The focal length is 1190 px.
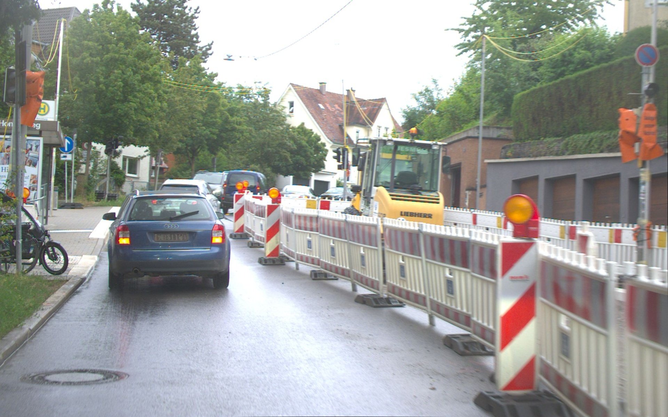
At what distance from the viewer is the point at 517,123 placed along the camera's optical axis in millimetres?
39869

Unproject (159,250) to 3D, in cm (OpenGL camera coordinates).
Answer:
(-230, -61, -1596)

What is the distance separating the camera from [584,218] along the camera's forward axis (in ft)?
96.2

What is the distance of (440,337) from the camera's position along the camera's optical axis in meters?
12.2

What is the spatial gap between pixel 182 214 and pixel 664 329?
11.4 m

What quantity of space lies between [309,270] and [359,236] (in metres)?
4.26

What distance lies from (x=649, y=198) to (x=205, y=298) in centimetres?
1289

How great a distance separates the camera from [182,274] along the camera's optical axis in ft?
52.9

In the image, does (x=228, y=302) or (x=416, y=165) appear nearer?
(x=228, y=302)

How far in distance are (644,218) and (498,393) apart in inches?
712

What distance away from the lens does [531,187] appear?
110 ft

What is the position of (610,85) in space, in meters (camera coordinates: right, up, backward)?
(6.64, 2.82, -28.43)

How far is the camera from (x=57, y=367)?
32.4 ft

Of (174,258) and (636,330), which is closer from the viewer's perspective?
(636,330)

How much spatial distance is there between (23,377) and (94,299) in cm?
640

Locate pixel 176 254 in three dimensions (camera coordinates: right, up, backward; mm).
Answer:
(-2077, -664, -15970)

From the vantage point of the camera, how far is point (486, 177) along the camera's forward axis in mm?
37950

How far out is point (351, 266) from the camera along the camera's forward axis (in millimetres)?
17747

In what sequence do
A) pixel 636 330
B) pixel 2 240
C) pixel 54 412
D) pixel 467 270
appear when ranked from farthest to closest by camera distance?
1. pixel 2 240
2. pixel 467 270
3. pixel 54 412
4. pixel 636 330

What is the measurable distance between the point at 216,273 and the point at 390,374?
6906 mm

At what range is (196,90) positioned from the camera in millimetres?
66183

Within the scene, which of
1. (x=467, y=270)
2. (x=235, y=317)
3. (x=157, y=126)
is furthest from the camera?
(x=157, y=126)

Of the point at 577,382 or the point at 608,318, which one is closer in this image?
the point at 608,318
